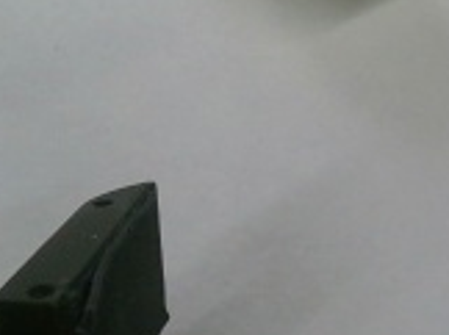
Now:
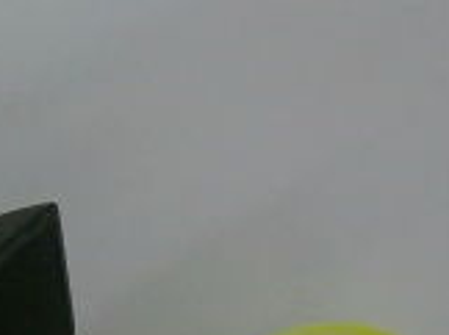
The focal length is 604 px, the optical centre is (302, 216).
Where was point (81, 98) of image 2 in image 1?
out of view
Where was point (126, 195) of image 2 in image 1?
out of view
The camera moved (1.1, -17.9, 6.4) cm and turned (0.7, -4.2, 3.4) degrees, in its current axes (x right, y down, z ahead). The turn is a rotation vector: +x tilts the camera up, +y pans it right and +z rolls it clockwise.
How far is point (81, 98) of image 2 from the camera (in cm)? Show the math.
Same point in image 1: out of view, so can't triangulate
Estimated depth ≈ 20.9 cm
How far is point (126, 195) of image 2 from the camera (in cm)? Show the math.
Same point in image 1: out of view, so can't triangulate
Estimated depth ≈ 19.5 cm
